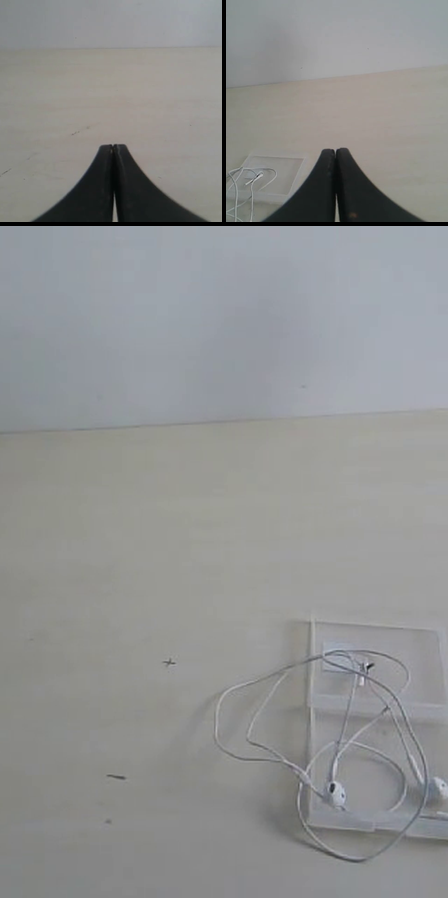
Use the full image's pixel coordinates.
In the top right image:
Operator: How far does the camera sit from the case near (x=288, y=174) in centimetres?
Robot: 38.4 cm
Operator: How far away from the viewer does the point at (x=235, y=104) sit in centimetres?
Robot: 63.2 cm
Operator: What distance is the point at (x=275, y=9) from the camera at in centimetres?
Robot: 60.5 cm
Operator: how far away is the point at (x=340, y=65) from the camera in this shot
I need it in centimetres.
Robot: 69.5 cm
